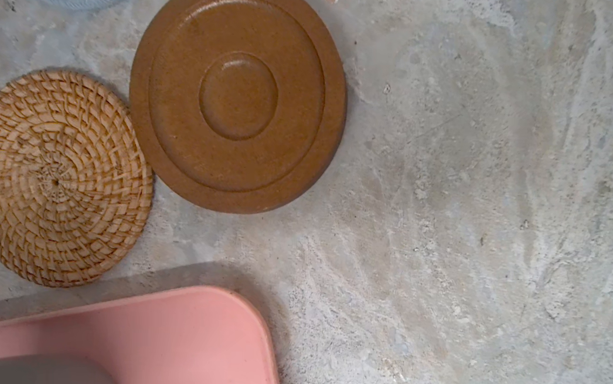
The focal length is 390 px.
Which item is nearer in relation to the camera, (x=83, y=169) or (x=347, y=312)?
(x=347, y=312)

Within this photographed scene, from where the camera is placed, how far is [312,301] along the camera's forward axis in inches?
8.16

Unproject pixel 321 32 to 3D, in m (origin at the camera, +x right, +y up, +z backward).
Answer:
(0.009, 0.071, -0.203)

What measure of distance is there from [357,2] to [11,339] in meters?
0.25

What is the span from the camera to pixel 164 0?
0.24 metres

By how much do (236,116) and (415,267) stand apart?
117 millimetres

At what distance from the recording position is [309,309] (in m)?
0.21

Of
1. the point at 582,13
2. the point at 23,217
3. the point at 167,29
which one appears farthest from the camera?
the point at 23,217

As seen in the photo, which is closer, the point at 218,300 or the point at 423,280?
the point at 423,280

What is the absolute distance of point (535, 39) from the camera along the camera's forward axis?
0.19 meters

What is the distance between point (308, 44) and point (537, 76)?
0.11 m

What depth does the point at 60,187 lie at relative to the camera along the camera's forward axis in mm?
241

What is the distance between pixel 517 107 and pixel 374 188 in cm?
8.1

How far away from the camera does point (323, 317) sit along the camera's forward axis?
205mm

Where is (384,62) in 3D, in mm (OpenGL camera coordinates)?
(41, 60, -204)

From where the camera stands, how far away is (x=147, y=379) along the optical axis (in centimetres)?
22.5

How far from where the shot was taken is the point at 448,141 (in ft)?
0.64

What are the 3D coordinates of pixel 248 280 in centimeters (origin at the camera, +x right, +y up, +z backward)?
(-2.9, -4.5, -21.7)

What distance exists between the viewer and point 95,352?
0.761 feet

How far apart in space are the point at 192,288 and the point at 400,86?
0.461 ft

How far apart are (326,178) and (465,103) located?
0.08m

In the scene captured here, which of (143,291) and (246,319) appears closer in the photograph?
(246,319)

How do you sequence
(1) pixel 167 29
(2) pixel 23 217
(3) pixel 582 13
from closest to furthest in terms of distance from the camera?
1. (3) pixel 582 13
2. (1) pixel 167 29
3. (2) pixel 23 217
